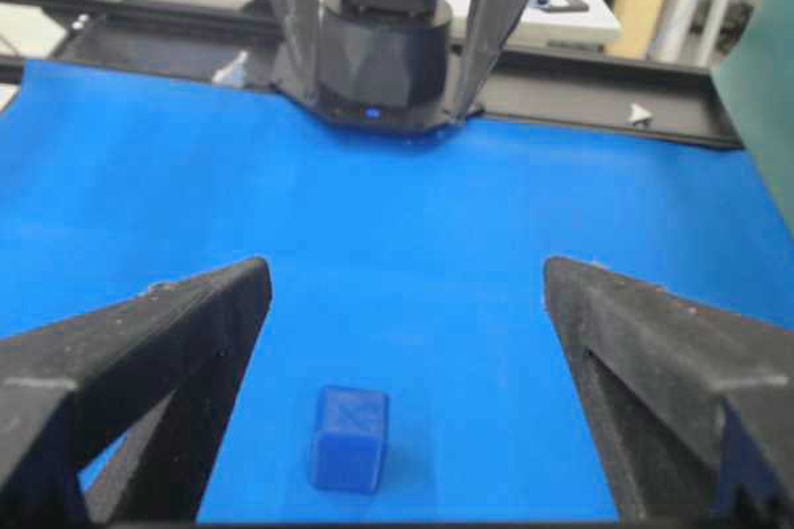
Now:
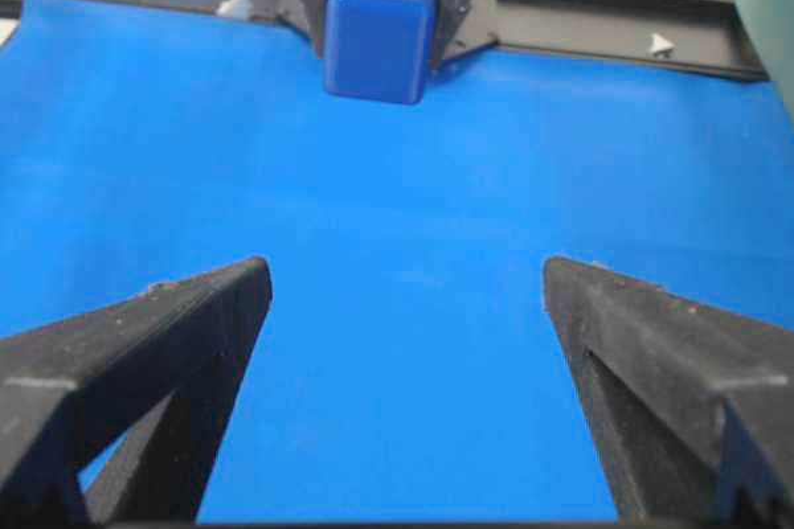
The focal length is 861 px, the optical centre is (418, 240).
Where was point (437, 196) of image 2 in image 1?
[424, 258]
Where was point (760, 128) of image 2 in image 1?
[736, 195]
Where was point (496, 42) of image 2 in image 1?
[482, 111]
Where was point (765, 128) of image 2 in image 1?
[741, 195]
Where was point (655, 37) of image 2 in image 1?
[634, 107]
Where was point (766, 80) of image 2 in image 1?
[742, 148]
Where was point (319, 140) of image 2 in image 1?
[309, 203]
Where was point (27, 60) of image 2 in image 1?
[26, 123]
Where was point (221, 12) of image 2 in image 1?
[216, 80]
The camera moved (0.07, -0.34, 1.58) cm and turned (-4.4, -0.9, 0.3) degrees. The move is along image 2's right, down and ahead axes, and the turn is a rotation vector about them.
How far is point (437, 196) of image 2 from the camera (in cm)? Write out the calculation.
Same point in image 1: (424, 258)
Lens distortion: small
With the camera's turn undone = (424, 258) rotated by (4.4, 0.9, -0.3) degrees = (437, 192)
Disparity in y = 192 - 196 = -4 px, too small to triangulate
Estimated depth: about 62.2 cm
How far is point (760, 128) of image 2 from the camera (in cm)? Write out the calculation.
Same point in image 1: (736, 195)
Lens distortion: small
With the camera's turn undone = (736, 195) rotated by (4.4, 0.9, -0.3) degrees = (753, 126)
Disparity in x = 753 - 760 = -7 px, too small to triangulate
Estimated depth: about 74.4 cm
